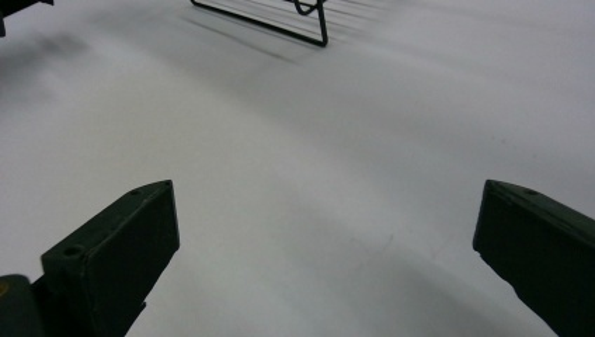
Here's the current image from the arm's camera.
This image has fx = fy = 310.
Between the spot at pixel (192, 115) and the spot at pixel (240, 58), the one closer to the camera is the spot at pixel (192, 115).
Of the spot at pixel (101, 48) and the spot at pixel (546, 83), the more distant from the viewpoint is the spot at pixel (101, 48).
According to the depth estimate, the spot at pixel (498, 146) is 6.2 inches from the camera.
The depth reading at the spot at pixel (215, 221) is 6.4 inches.
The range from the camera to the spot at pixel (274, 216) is 6.2 inches.
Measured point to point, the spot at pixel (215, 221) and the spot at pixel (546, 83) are 8.0 inches apart.
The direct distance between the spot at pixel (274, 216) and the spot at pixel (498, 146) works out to 4.8 inches.
